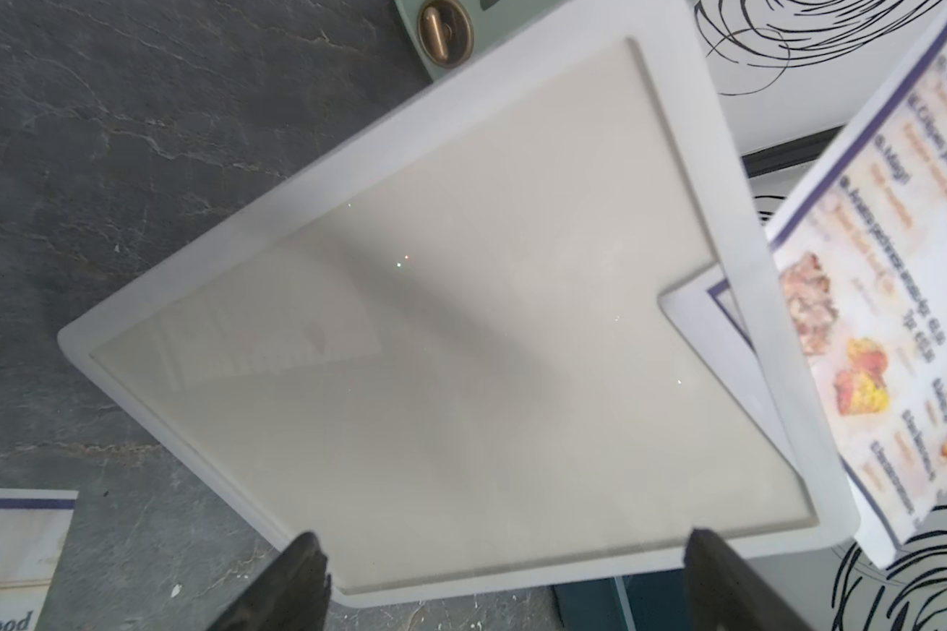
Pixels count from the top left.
The translucent white menu holder at x=409, y=361 sideways from the fingers: how far? 2.7 cm to the left
What forward distance along the gripper's pointing direction separates the fingertips from the translucent white menu holder at x=409, y=361? 4.9 cm
